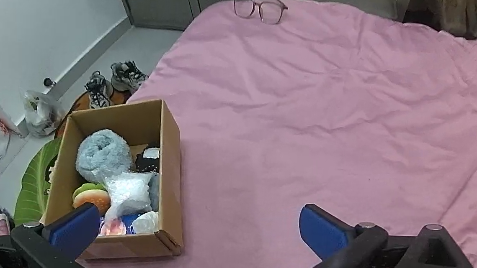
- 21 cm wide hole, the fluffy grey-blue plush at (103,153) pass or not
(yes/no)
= yes
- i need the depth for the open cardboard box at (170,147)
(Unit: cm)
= 42.1
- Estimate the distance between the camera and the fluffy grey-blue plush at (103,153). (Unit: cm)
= 42.6
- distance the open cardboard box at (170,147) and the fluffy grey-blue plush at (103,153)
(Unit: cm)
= 9.6
